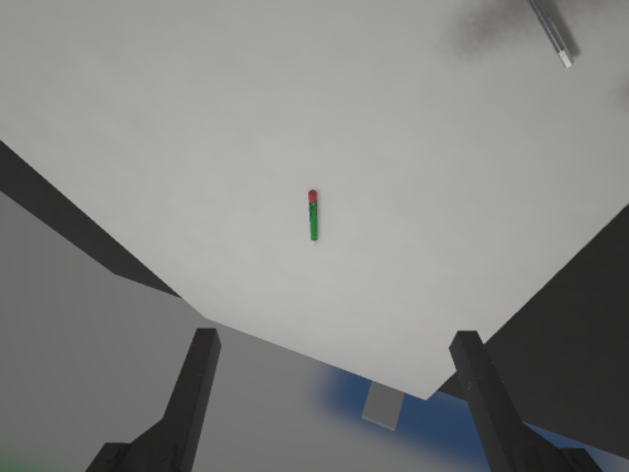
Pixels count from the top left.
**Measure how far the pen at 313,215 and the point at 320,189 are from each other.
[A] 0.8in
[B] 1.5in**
B

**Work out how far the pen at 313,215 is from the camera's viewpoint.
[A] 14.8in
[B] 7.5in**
A

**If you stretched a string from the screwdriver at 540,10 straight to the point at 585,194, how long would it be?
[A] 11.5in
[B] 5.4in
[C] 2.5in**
B

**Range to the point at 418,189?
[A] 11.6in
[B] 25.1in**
A

